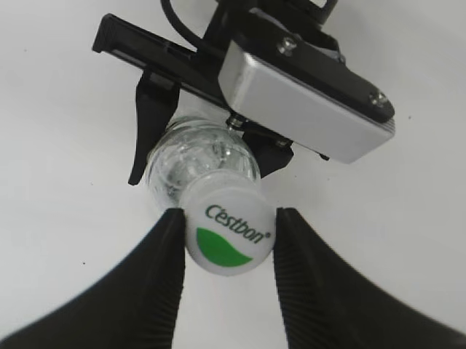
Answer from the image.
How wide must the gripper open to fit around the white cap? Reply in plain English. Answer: 0.028 m or so.
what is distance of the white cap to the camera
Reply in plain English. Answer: 0.111 m, roughly.
